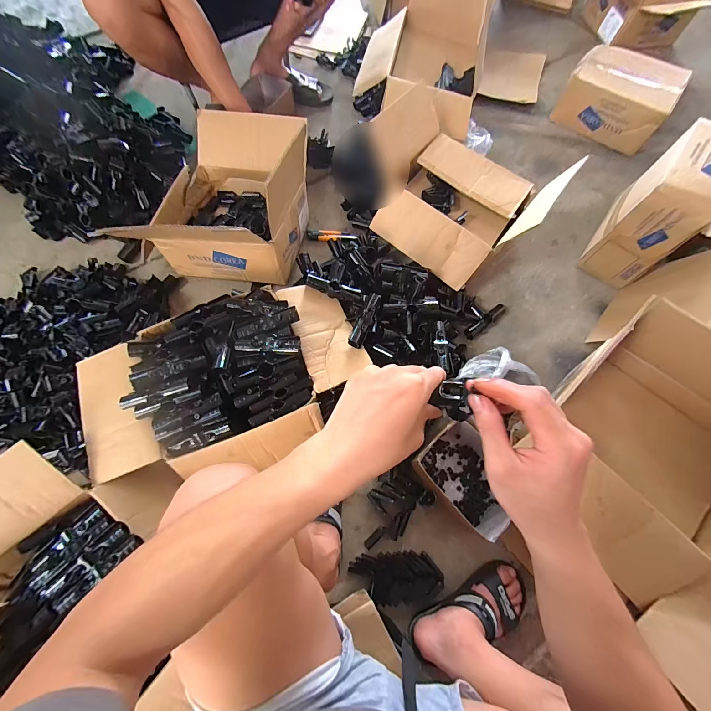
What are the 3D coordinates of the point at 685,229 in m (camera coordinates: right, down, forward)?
(0.747, -0.286, 0.709)

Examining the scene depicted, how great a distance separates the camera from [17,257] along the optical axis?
88.7 cm

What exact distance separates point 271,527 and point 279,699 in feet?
0.884

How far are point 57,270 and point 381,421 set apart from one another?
107.0 centimetres

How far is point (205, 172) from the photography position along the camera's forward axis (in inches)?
35.03

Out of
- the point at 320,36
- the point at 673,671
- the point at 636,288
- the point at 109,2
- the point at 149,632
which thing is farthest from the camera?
the point at 320,36

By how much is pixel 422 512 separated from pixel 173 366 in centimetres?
59.9

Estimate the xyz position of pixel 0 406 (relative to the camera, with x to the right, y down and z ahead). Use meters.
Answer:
(-0.748, 0.108, 0.659)

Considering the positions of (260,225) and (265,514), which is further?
(260,225)

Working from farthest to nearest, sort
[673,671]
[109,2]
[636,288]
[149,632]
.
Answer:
[636,288], [109,2], [673,671], [149,632]

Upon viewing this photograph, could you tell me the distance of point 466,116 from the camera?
3.216 feet

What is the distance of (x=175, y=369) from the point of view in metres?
0.601

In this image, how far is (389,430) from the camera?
0.255m

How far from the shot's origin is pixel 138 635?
21.1 cm

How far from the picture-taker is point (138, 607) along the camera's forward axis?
0.215m

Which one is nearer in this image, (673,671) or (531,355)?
(673,671)

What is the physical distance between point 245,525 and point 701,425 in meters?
0.842

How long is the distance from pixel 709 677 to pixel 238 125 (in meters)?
1.404

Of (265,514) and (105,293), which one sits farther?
(105,293)

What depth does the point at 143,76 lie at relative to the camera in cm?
117.4

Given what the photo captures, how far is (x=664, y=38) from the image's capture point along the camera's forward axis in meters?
1.438

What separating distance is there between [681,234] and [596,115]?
67.9 cm

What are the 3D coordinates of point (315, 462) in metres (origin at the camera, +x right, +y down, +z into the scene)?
(-0.031, 0.084, 0.246)
